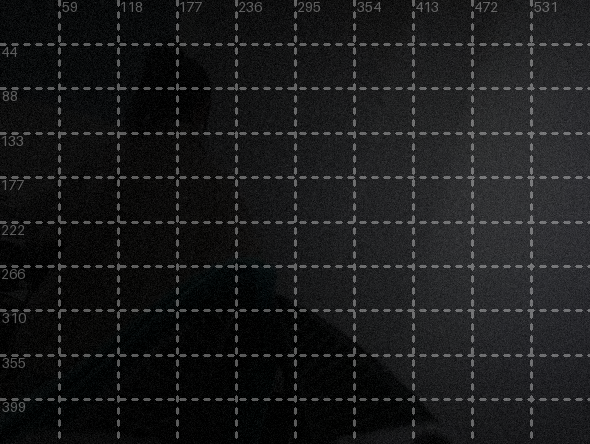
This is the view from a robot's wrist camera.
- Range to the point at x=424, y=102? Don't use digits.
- One hundred seventy-four centimetres
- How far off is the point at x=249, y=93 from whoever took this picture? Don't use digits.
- One hundred ninety-six centimetres
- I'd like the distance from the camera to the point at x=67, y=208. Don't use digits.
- One hundred one centimetres
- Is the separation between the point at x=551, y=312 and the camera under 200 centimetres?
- Yep
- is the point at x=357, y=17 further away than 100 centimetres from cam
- Yep
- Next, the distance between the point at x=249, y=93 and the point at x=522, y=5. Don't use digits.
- One hundred four centimetres
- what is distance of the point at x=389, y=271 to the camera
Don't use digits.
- One hundred sixty-nine centimetres
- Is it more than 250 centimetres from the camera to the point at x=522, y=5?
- Nope
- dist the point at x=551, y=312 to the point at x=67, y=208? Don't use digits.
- One hundred one centimetres
